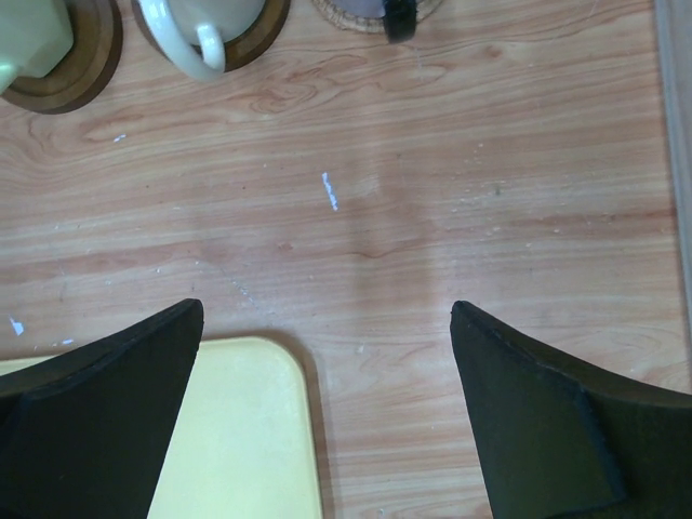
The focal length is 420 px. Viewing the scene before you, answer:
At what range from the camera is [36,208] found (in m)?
0.305

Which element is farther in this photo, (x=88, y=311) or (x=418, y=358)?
(x=88, y=311)

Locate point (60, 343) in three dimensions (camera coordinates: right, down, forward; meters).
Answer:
(-0.207, 0.063, 0.304)

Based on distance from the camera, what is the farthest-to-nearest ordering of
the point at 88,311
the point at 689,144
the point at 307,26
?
the point at 88,311, the point at 307,26, the point at 689,144

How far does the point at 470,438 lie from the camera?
270 mm

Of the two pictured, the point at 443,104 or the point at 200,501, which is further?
the point at 200,501

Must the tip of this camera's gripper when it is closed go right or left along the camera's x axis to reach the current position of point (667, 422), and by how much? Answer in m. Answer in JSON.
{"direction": "right", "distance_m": 0.047}

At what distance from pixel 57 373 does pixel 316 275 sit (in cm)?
20.3

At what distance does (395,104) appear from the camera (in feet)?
0.895

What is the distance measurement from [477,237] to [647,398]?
0.208 metres

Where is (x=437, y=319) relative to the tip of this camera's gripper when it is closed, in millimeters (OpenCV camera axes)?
(67, 21, 123)

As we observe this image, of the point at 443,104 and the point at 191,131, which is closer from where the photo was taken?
the point at 443,104

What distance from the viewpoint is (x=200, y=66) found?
0.227 meters

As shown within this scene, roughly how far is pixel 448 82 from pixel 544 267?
0.133 meters

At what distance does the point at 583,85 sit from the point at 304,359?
9.80 inches

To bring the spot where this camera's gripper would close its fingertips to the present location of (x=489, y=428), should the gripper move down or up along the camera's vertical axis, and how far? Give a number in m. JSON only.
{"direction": "down", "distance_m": 0.027}

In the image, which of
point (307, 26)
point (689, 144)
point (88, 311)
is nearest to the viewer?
point (689, 144)

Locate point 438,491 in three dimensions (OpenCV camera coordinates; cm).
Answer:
(6.2, 15.3, 27.3)

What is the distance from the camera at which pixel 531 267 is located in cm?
26.4

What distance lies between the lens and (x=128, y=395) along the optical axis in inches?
3.88

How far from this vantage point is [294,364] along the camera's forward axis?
0.892 feet

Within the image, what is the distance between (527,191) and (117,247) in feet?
0.922

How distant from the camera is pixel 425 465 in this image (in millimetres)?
274

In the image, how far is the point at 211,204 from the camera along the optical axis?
289mm

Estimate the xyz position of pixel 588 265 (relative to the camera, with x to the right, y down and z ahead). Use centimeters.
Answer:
(15.3, 0.5, 26.0)

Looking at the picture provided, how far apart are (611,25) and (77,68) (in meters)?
0.351

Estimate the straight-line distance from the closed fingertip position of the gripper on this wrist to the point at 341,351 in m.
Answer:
0.138
